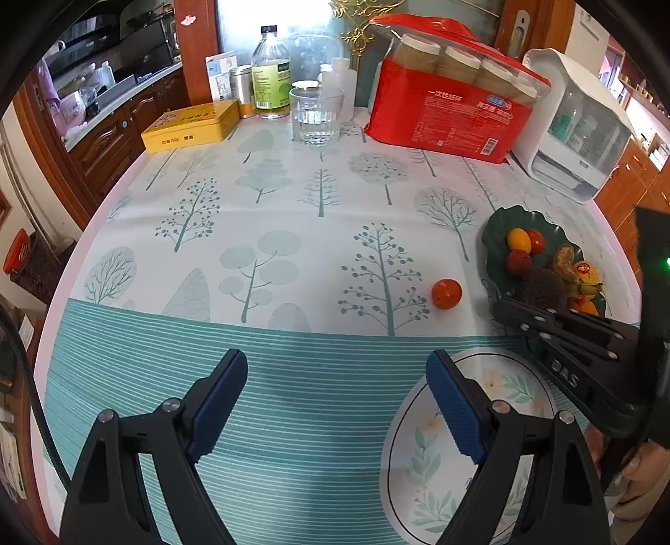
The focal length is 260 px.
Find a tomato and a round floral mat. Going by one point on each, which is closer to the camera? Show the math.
Tomato: at (447, 294), depth ≈ 21.4 cm
Round floral mat: at (432, 457), depth ≈ 15.9 cm
Comparison: 15.9 < 21.4
Closer: round floral mat
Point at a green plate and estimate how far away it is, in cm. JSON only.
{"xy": [490, 234], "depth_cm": 25.0}
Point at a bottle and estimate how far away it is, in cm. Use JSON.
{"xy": [271, 76], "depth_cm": 33.1}
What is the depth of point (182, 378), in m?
0.180
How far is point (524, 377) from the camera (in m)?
0.192
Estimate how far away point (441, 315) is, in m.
0.223
